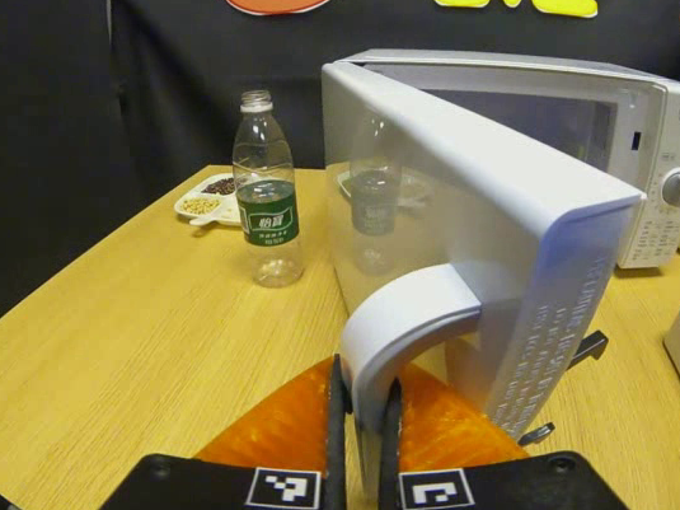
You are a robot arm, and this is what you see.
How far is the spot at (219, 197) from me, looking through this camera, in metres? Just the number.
0.596
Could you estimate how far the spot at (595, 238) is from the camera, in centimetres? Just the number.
8.4
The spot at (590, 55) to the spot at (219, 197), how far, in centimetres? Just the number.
77.1
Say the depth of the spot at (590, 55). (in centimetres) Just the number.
60.6
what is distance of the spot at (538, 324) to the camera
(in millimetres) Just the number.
97
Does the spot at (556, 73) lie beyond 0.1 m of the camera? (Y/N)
Y.
